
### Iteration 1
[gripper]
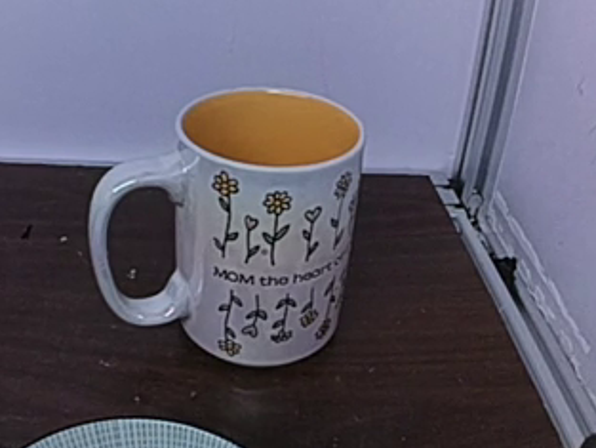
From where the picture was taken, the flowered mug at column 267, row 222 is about 28.0 centimeters away.
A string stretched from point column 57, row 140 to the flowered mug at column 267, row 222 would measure 29.7 centimeters.

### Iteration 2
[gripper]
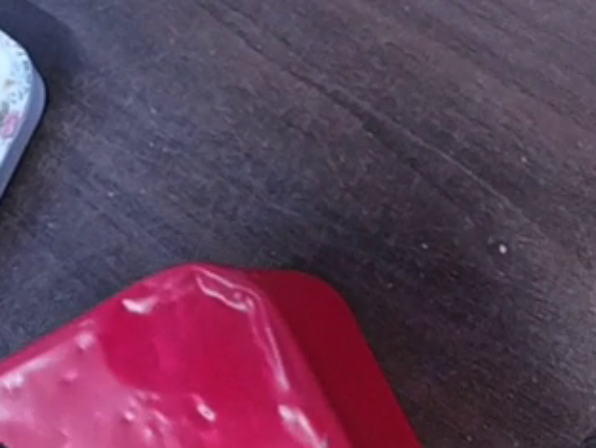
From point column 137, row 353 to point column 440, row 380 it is 8.8 centimeters.
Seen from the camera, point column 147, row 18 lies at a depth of 22.7 centimeters.
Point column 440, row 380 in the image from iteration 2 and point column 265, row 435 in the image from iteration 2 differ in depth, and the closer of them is point column 265, row 435 in the image from iteration 2.
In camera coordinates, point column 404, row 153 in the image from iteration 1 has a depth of 54.1 centimeters.
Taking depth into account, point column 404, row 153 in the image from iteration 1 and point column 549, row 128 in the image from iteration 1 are 13.7 centimeters apart.
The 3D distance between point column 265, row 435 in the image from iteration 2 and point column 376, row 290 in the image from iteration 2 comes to 7.3 centimeters.
